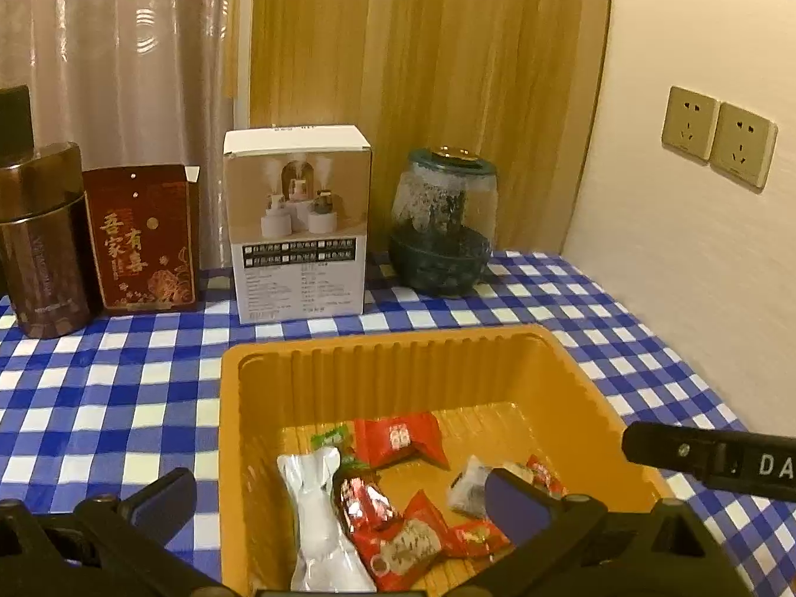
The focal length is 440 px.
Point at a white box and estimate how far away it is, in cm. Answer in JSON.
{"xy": [295, 184], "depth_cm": 37.0}
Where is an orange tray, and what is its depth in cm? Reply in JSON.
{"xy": [508, 394], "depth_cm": 37.1}
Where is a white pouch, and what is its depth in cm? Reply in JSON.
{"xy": [328, 560], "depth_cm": 23.3}
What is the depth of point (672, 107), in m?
0.38
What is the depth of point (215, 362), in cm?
39.9
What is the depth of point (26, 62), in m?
0.82
